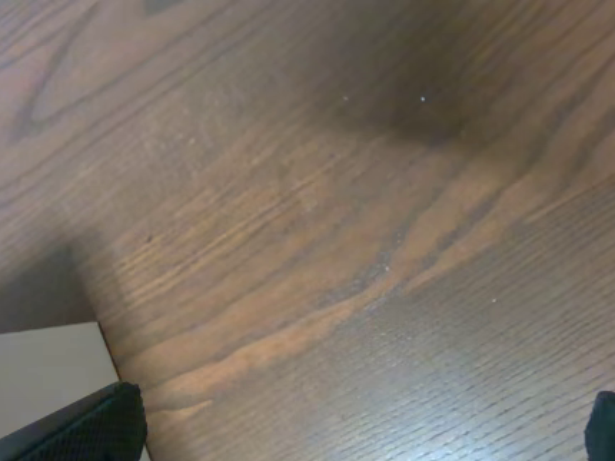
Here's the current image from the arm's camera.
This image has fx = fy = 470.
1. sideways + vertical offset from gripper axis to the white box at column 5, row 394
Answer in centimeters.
Left 18 cm / down 9 cm
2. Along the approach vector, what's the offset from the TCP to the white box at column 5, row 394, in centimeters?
Approximately 11 cm
